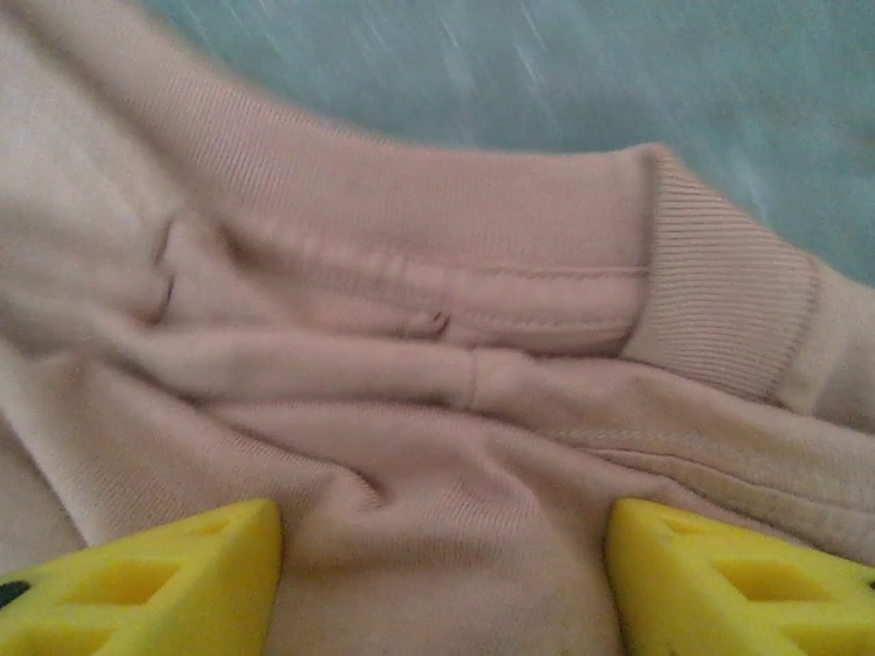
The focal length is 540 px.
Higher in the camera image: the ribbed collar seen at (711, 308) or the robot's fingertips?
In the camera image, the ribbed collar seen at (711, 308) appears higher than the robot's fingertips.
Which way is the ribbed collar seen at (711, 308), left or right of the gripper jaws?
The ribbed collar seen at (711, 308)? right.
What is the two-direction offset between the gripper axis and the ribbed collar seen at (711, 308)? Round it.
You'd move 0.04 meters to the right and 0.04 meters up.
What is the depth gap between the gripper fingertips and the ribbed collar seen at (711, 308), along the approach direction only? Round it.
0.01 meters or so.
